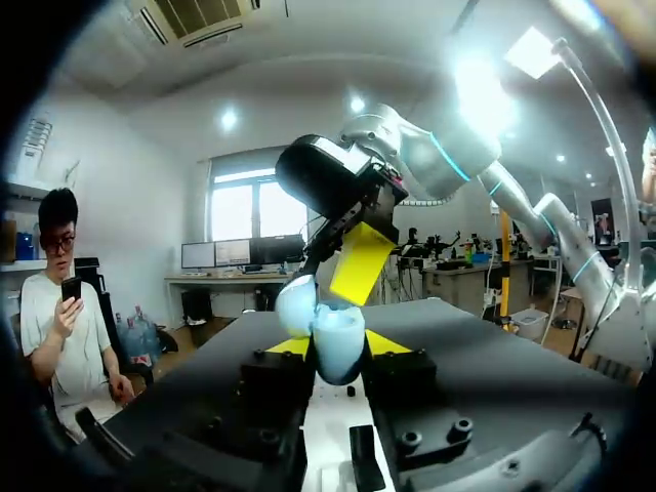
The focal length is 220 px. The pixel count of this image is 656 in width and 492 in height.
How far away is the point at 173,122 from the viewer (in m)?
1.689

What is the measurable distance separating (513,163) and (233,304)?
4569 millimetres

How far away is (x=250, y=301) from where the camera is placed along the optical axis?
2577mm

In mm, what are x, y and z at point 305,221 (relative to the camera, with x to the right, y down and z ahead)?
(-423, -387, 2860)

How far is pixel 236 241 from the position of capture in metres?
2.364

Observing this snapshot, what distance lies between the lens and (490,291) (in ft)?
4.500

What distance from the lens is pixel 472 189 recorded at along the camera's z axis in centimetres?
266.8

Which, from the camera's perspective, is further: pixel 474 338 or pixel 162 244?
pixel 162 244

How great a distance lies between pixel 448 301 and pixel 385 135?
4.934 ft

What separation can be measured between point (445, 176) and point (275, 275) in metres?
1.985

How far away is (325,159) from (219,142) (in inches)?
121.65

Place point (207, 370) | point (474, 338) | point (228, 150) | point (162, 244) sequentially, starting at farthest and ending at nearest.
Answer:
1. point (228, 150)
2. point (162, 244)
3. point (474, 338)
4. point (207, 370)

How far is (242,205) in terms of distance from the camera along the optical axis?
2829 millimetres

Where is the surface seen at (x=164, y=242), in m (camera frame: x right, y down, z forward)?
(-2.165, -0.105, 2.061)

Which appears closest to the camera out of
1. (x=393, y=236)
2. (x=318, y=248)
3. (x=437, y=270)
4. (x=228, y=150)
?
(x=393, y=236)

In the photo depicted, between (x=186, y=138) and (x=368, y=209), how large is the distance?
10.367 feet

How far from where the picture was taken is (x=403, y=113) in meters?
2.273

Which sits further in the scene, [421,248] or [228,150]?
[228,150]

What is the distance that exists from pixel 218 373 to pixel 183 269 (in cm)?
276.1

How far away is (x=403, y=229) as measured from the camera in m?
2.715

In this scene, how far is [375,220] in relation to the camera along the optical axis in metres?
0.116

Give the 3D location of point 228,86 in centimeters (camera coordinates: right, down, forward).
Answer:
(-113.8, -170.7, 153.6)

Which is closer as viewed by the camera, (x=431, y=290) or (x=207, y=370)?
(x=207, y=370)
